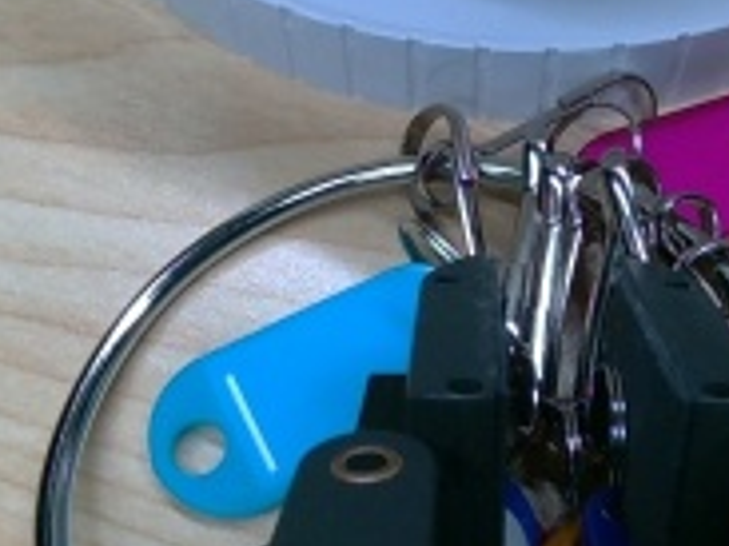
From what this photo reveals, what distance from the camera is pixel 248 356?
0.382 feet

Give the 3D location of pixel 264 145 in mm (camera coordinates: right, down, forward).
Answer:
(-15, -20, 138)

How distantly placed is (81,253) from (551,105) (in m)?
0.073

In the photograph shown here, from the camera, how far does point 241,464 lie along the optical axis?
0.363ft

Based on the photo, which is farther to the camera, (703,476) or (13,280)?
(13,280)

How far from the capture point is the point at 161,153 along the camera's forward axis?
0.456 ft

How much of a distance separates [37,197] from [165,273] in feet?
0.084

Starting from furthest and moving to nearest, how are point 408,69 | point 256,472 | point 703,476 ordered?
point 408,69, point 256,472, point 703,476

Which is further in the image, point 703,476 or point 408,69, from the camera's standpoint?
point 408,69

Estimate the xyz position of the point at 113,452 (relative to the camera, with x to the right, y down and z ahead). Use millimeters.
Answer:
(-32, 23, 116)

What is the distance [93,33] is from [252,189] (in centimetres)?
4.3

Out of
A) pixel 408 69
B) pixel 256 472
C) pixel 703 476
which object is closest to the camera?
pixel 703 476

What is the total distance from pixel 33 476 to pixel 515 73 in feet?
0.282

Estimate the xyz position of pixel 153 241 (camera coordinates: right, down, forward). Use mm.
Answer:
(-30, -4, 131)

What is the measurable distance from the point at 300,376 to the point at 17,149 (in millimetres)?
61

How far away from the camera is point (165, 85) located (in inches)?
5.73

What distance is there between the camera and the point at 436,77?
0.432 ft

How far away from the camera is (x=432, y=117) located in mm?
135

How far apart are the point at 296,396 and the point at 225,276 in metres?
0.024

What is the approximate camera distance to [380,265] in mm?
120

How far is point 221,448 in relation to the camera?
115 mm

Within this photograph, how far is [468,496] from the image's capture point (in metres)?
0.074
